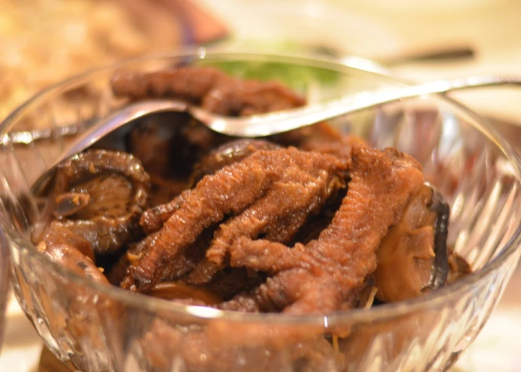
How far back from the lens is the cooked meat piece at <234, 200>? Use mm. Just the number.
273

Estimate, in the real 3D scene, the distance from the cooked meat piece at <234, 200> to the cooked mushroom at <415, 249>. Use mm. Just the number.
63

